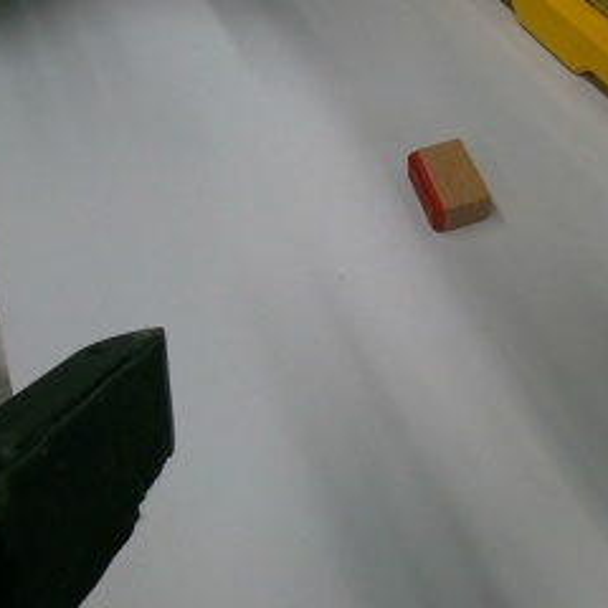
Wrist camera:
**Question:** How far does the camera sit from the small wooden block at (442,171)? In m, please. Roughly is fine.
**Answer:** 0.23

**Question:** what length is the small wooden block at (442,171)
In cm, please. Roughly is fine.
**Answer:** 4

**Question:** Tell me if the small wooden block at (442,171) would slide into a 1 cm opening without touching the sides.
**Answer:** Nope

